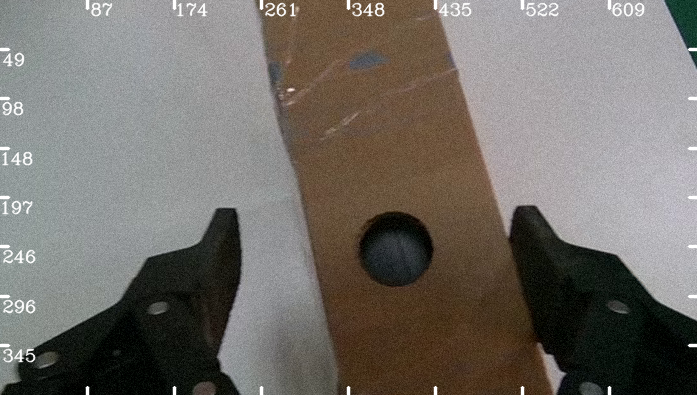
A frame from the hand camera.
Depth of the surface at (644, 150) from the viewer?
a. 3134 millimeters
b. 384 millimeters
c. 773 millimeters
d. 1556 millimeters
b. 384 millimeters
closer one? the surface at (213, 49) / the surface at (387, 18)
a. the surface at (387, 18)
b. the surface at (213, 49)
a. the surface at (387, 18)
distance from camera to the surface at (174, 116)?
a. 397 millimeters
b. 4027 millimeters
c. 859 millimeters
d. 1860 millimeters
a. 397 millimeters
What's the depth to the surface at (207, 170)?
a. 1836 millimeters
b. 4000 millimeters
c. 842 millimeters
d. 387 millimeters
d. 387 millimeters
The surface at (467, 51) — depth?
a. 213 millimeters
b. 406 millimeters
b. 406 millimeters
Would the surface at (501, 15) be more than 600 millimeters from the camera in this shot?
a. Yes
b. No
b. No
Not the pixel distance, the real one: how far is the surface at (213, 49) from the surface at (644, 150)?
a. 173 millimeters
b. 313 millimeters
b. 313 millimeters
